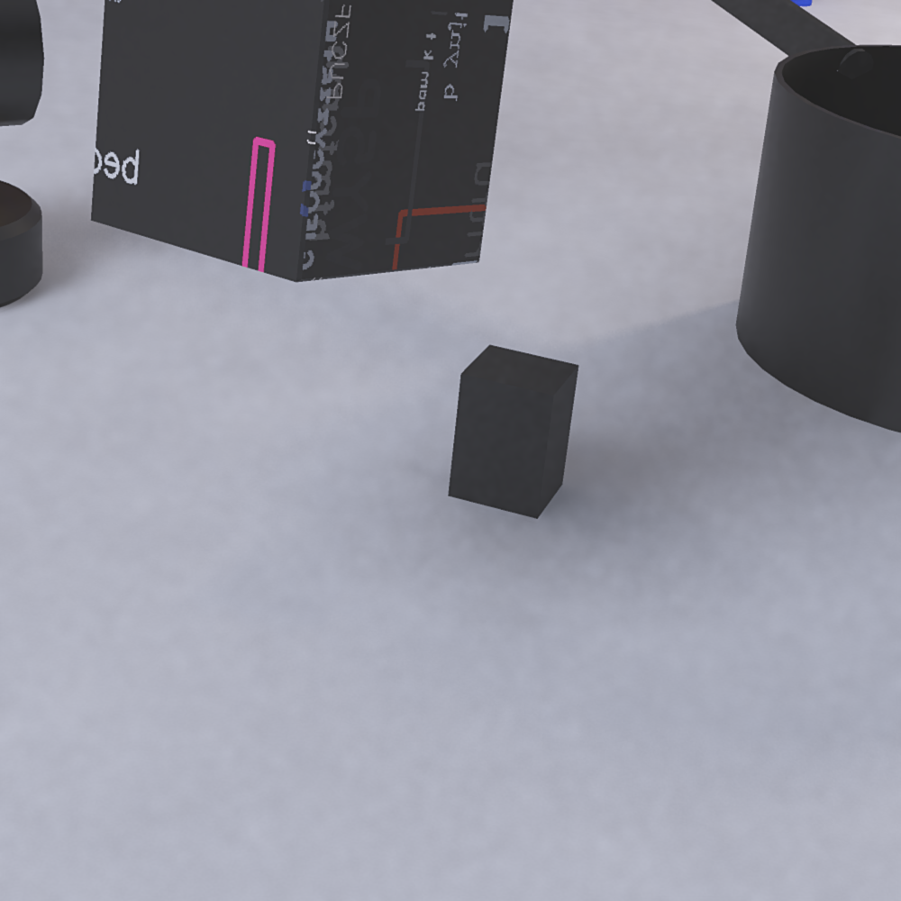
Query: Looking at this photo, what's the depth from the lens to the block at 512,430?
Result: 57 cm
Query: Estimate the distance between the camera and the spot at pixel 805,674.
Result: 51 cm
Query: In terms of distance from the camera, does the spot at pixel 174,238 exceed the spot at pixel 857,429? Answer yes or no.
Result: No
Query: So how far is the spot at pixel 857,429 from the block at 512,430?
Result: 17 cm
